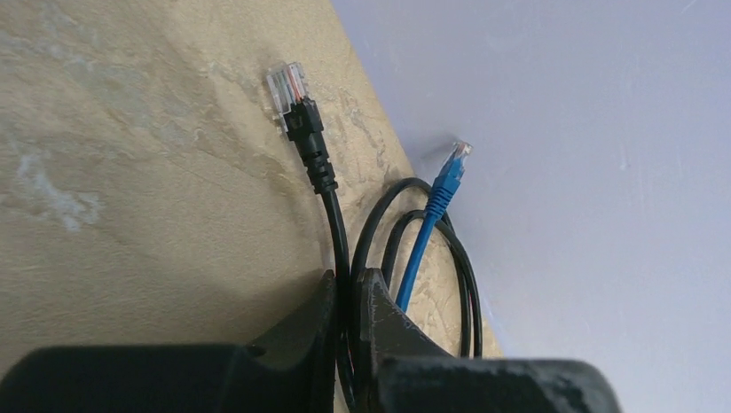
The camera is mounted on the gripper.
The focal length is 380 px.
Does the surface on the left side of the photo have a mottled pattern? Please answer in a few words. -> Yes, it is mottled.
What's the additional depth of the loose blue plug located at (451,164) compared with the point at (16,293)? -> About 0.12m.
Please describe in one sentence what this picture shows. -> A dark gripper is positioned around a black network cable with a clear connector on a mottled beige surface, with a blue cable beside it and a pale, plain area to the right.
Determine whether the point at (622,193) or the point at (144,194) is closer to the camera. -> The point at (144,194).
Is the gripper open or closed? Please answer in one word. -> Closed
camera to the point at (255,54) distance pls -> About 0.13m.
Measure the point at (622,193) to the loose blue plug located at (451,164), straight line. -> About 0.08m.
